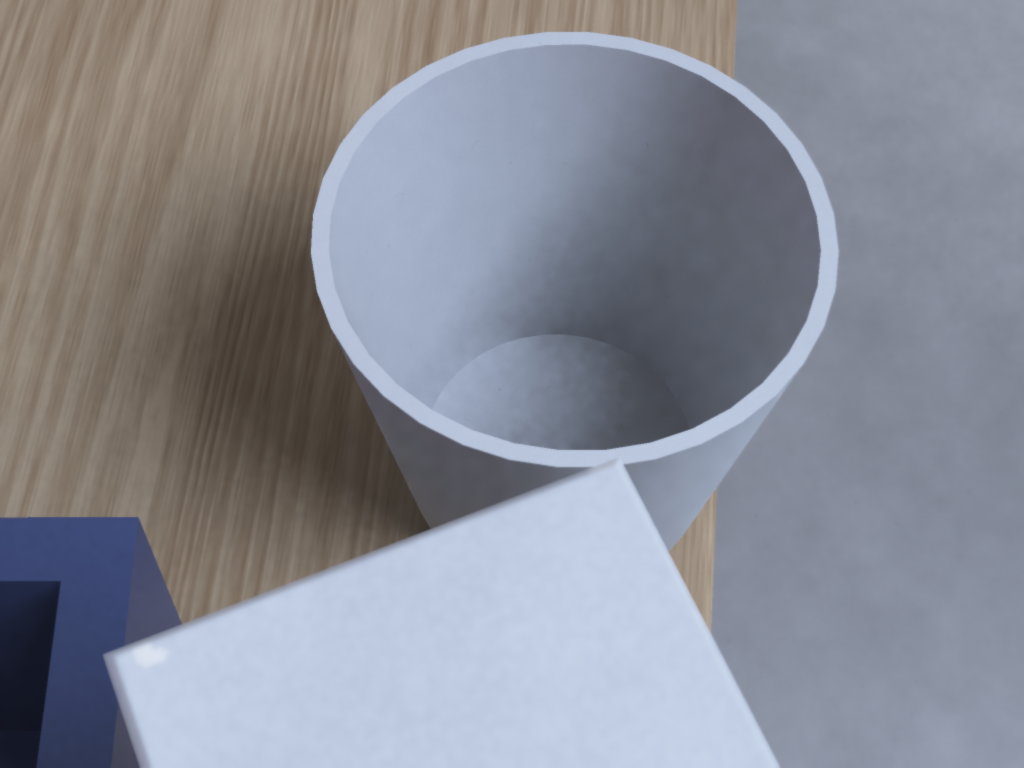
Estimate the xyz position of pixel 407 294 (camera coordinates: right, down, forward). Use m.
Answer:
(-0.020, -0.017, 0.336)

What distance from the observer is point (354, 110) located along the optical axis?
408 mm

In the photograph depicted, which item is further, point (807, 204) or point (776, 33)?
point (776, 33)

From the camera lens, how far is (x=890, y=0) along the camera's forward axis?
57.64 inches

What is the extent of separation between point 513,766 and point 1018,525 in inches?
45.35

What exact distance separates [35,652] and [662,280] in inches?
5.58

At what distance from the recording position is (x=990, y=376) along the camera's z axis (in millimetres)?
1281

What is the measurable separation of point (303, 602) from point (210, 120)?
28.9 centimetres

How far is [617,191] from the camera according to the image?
0.34 meters

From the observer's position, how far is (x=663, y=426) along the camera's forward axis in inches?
14.27

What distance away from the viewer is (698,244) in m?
0.34

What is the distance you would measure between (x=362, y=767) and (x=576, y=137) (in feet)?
0.71

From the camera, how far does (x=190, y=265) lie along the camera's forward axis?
38.6cm

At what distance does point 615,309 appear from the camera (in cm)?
36.4

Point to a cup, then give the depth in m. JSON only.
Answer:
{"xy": [572, 270], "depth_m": 0.358}

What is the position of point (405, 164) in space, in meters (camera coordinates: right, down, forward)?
(-0.020, -0.040, 0.316)

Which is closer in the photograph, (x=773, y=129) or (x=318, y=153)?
(x=773, y=129)
